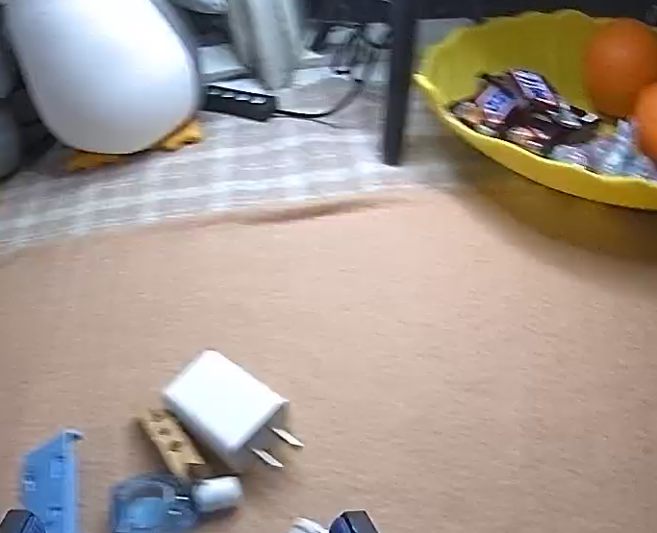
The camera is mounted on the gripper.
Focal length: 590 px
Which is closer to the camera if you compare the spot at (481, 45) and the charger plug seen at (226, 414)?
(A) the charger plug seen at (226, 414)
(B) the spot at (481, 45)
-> (A)
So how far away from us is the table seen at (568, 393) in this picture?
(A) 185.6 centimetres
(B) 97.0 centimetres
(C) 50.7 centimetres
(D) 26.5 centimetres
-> (D)
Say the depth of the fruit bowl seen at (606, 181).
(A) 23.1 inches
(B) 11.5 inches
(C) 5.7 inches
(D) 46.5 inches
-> (B)
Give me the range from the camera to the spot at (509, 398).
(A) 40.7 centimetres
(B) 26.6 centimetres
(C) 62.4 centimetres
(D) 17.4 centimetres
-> (B)
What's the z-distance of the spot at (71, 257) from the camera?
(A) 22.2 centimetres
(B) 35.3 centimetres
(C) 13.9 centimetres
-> (B)
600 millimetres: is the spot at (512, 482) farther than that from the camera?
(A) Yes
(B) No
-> (B)
